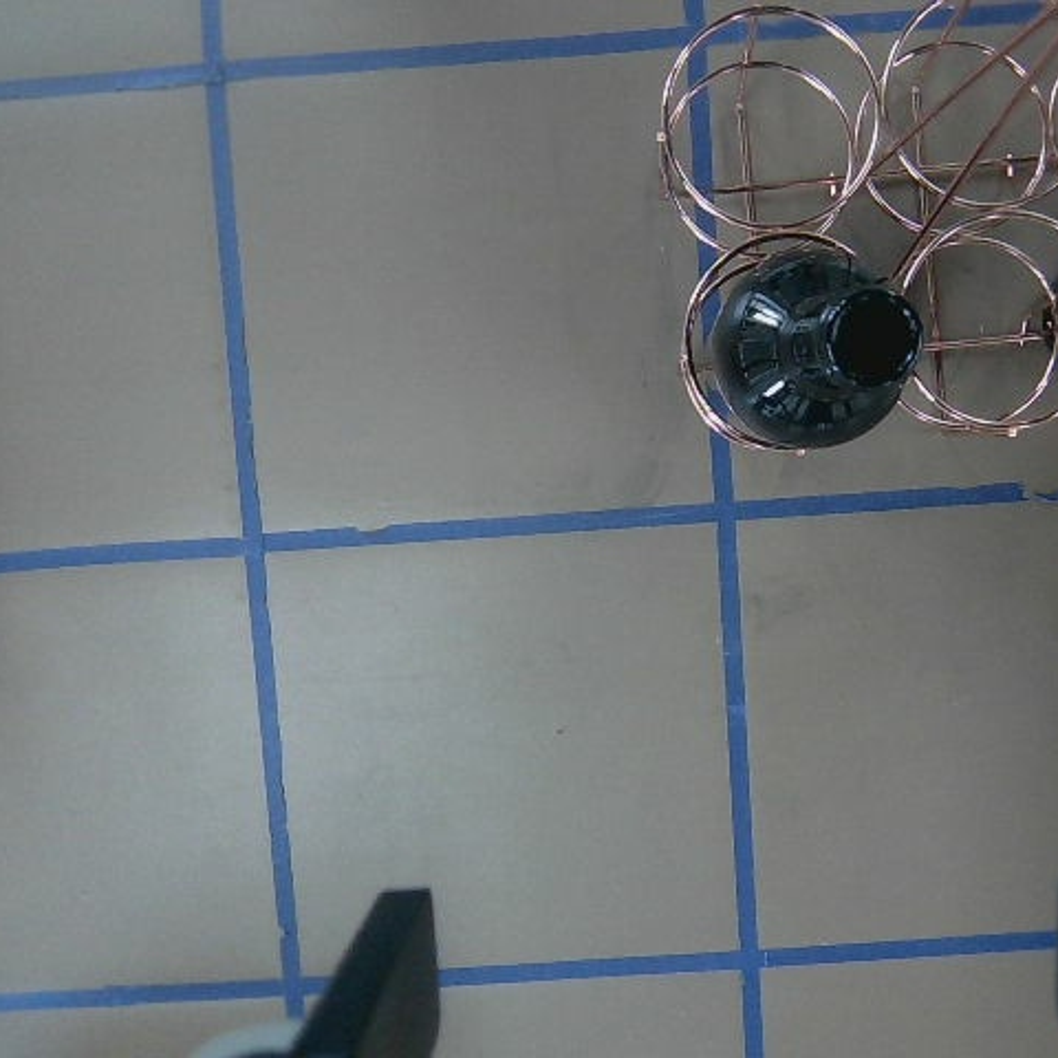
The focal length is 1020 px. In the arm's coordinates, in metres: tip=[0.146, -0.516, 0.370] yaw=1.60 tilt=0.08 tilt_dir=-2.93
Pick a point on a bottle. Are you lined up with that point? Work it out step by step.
Bottle: pixel (814, 347)
Going straight down, the gripper lands at: (701, 630)
Gap right in the image ≈ 0.029 m
Gap up in the image ≈ 0.106 m
Image right, in the arm's axes = (cos(yaw), sin(yaw)) = (cos(1.60), sin(1.60)) = (-0.029, 1.000)
Image up, in the arm's axes = (-sin(yaw), cos(yaw)) = (-1.000, -0.029)
Move = gap right · image right + gap up · image up = 0.029 · (-0.029, 1.000) + 0.106 · (-1.000, -0.029) = (-0.107, 0.026) m
Goal = tip + move = (0.146, -0.516) + (-0.107, 0.026) = (0.039, -0.490) m
Length of the move = √((-0.107)² + 0.026²) = 0.110 m
Lined up (within 0.02 m)? 0.110 ≥ 0.02, so no
